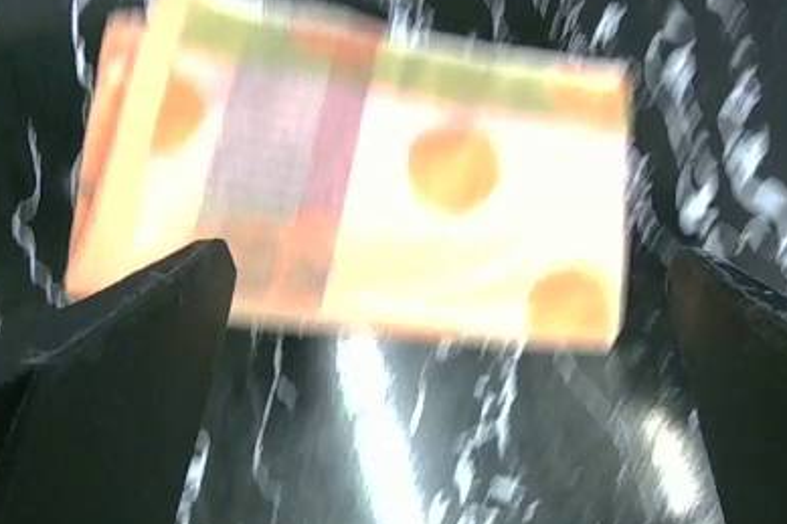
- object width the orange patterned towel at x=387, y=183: 139 mm
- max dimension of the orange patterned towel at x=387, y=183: 249 mm
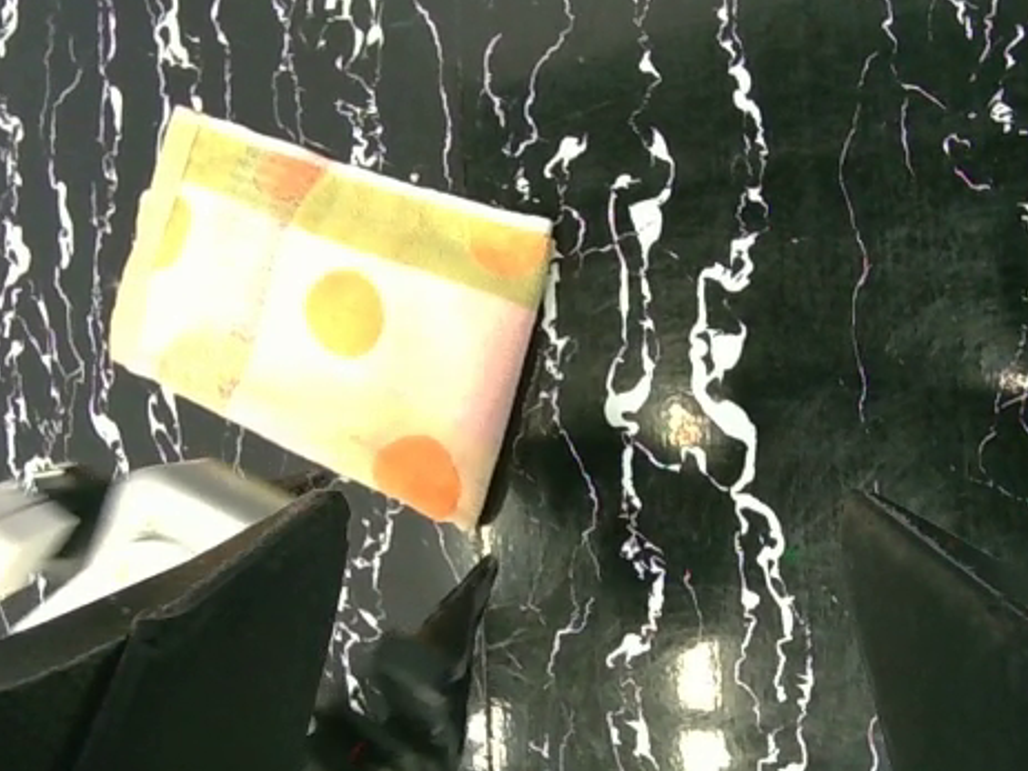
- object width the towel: 138 mm
